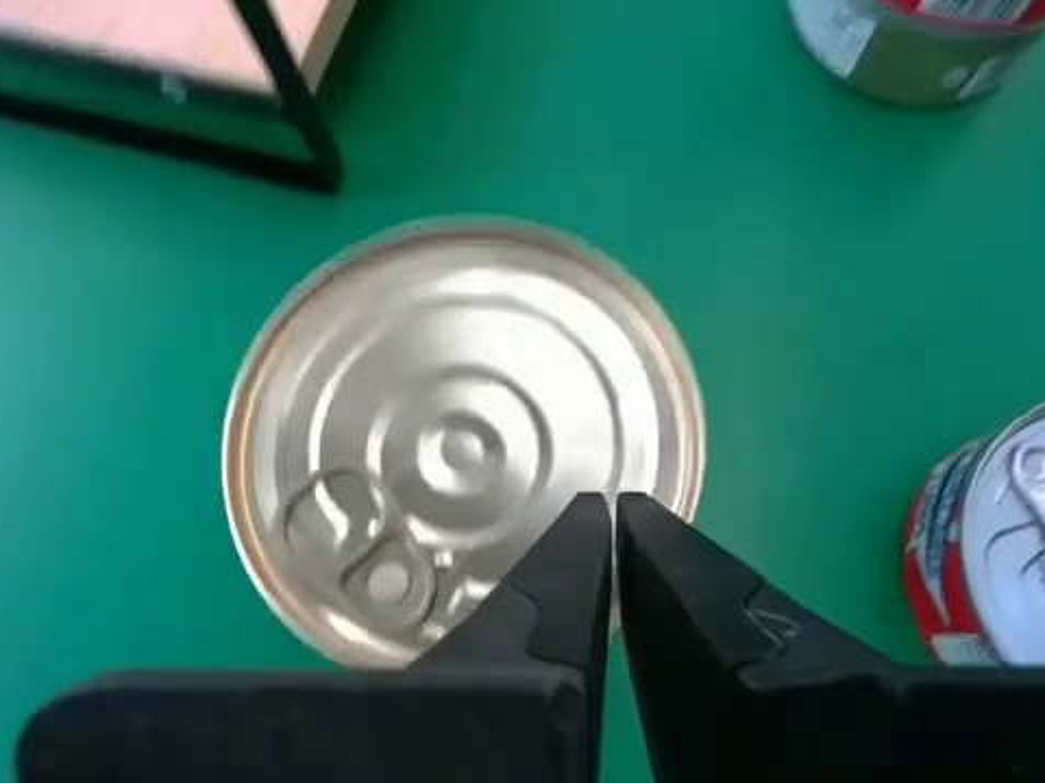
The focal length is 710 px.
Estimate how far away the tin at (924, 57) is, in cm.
22.1
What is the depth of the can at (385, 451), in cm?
12.9
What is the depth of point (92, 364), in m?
0.21
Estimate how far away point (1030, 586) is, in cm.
15.7
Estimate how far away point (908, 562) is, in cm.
18.5
